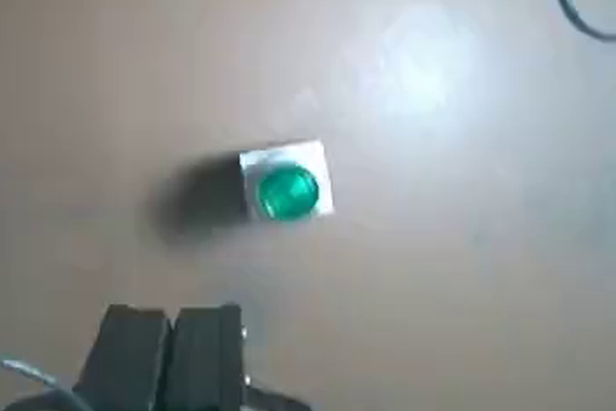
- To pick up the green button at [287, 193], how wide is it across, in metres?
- 0.024 metres.
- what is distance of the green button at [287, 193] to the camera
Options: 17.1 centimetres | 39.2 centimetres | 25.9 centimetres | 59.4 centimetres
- 25.9 centimetres
